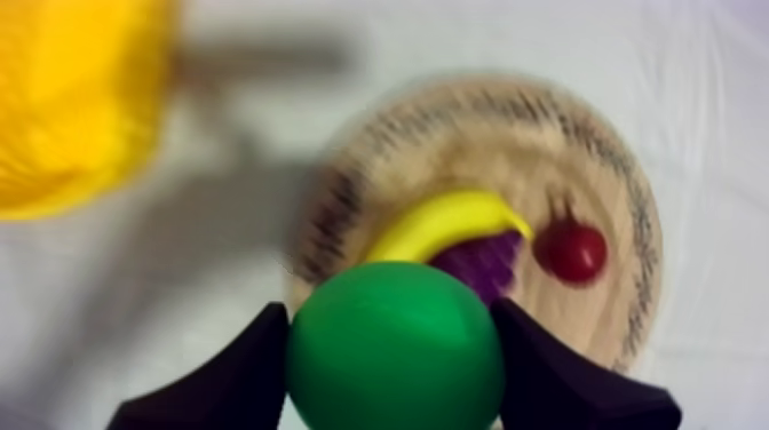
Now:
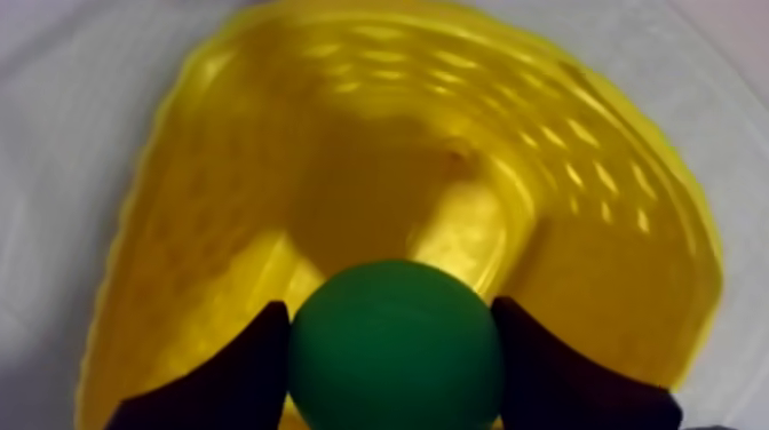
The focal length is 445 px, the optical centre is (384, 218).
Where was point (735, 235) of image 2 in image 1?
out of view
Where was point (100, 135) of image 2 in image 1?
out of view
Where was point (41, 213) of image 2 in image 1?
out of view
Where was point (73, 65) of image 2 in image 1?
out of view
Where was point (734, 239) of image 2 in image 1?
out of view
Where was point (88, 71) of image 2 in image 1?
out of view
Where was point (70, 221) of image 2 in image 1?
out of view
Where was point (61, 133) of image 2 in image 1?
out of view
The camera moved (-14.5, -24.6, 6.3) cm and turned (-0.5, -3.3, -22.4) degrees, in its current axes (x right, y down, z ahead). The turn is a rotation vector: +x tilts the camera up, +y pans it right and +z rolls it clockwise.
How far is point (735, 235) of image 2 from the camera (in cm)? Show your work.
In image 1: out of view, so can't triangulate
Depth by eye: about 24.2 cm
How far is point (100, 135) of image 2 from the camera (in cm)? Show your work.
In image 1: out of view, so can't triangulate
Depth by eye: about 22.9 cm
